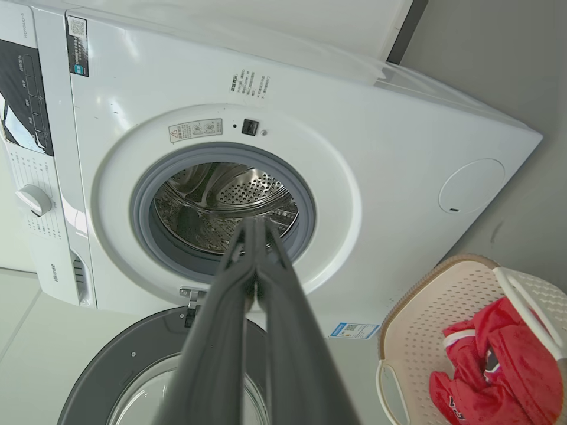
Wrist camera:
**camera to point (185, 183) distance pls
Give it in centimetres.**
87.2 centimetres

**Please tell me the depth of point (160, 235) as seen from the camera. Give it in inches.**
22.7 inches

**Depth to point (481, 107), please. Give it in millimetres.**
519 millimetres

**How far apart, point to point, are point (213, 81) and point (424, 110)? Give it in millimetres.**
293 millimetres

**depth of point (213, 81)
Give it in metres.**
0.362 metres

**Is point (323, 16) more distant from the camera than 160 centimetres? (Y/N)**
N

